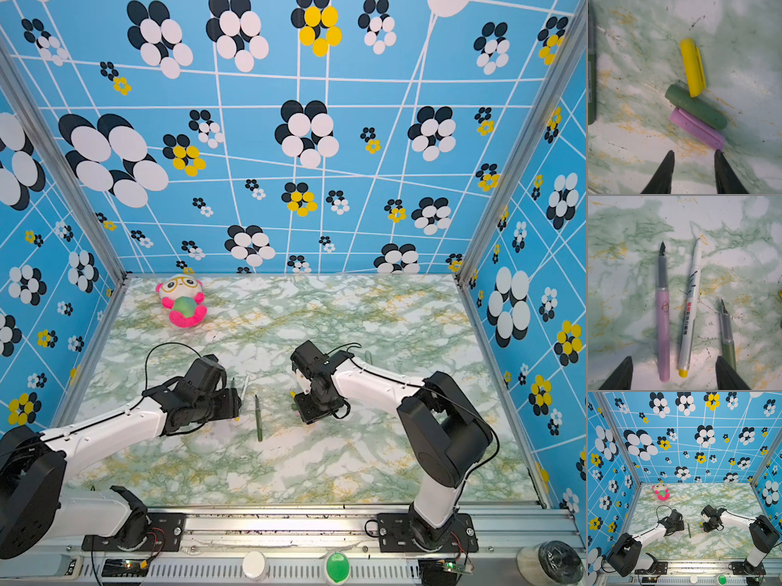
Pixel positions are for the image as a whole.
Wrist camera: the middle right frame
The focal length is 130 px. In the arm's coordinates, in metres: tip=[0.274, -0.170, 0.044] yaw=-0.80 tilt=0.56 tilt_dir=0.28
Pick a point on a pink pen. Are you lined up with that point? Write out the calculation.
Pink pen: at (664, 321)
Going straight down, the gripper lands at: (664, 347)
Gap right in the picture ≈ 0.000 m
Gap up in the picture ≈ 0.023 m
Picture right, in the arm's axes = (cos(yaw), sin(yaw)) = (cos(-0.80), sin(-0.80)) = (0.697, -0.717)
Picture up, in the arm's axes = (-sin(yaw), cos(yaw)) = (0.717, 0.697)
Move = gap right × picture right + gap up × picture up = 0.000 × (0.697, -0.717) + 0.023 × (0.717, 0.697) = (0.016, 0.016) m
Goal = tip + move = (0.274, -0.170) + (0.016, 0.016) = (0.290, -0.154) m
Length of the move = √(0.016² + 0.016²) = 0.023 m
Lined up (within 0.02 m)? 0.023 ≥ 0.02, so no
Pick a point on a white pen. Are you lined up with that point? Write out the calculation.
White pen: at (690, 309)
Going straight down, the gripper lands at: (664, 347)
Gap right in the picture ≈ 0.025 m
Gap up in the picture ≈ 0.031 m
Picture right, in the arm's axes = (cos(yaw), sin(yaw)) = (cos(-0.80), sin(-0.80)) = (0.697, -0.717)
Picture up, in the arm's axes = (-sin(yaw), cos(yaw)) = (0.717, 0.697)
Move = gap right × picture right + gap up × picture up = 0.025 × (0.697, -0.717) + 0.031 × (0.717, 0.697) = (0.040, 0.004) m
Goal = tip + move = (0.274, -0.170) + (0.040, 0.004) = (0.314, -0.166) m
Length of the move = √(0.040² + 0.004²) = 0.040 m
Lined up (within 0.02 m)? 0.040 ≥ 0.02, so no
